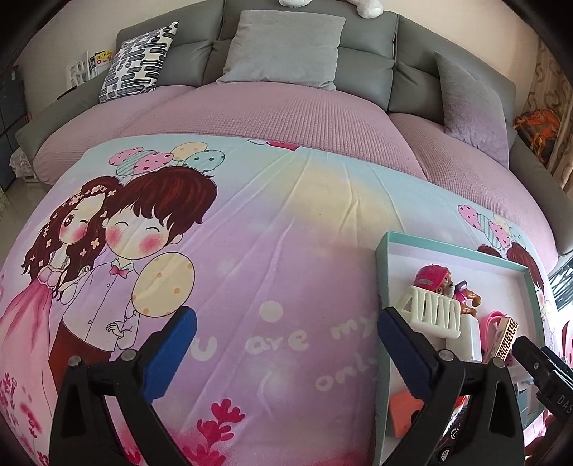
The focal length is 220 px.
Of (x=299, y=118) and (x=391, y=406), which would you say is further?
(x=299, y=118)

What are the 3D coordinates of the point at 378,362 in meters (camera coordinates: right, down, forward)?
(0.074, 0.093, 0.147)

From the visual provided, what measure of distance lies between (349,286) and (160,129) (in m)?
0.479

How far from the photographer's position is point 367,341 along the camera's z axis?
15.9 cm

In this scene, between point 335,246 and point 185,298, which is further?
point 335,246

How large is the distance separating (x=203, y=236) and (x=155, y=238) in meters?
0.054

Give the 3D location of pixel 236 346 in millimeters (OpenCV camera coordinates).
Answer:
(-37, 75, 150)

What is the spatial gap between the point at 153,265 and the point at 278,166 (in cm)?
19.5

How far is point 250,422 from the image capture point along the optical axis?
0.379 ft

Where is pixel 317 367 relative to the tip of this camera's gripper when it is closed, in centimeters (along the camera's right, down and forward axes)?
(2.4, 5.6, 1.5)

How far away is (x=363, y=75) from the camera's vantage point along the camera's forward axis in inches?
24.09

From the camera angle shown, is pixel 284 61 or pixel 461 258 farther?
pixel 284 61

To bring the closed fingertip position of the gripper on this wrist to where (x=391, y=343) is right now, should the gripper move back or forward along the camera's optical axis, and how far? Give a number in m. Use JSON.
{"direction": "back", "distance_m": 0.040}

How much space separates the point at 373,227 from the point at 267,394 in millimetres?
194

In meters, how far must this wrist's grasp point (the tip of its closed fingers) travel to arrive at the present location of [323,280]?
0.067

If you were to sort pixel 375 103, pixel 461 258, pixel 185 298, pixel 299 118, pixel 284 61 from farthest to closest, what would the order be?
pixel 375 103 → pixel 284 61 → pixel 299 118 → pixel 461 258 → pixel 185 298

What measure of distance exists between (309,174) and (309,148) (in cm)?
8.6

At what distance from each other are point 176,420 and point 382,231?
0.264 metres

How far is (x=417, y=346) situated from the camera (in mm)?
70

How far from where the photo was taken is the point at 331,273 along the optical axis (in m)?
0.193

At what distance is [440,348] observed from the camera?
0.148 meters

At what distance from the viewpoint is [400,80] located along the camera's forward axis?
609 millimetres

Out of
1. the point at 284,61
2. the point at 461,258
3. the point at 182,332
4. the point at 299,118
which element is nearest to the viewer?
the point at 182,332

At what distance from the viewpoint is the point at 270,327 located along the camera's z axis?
0.532 feet

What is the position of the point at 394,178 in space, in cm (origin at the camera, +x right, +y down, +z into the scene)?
(16.7, -10.5, 29.7)

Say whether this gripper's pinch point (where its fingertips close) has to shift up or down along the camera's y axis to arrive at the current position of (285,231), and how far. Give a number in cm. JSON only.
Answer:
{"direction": "up", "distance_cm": 5.0}

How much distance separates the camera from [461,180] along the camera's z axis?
36.7 cm
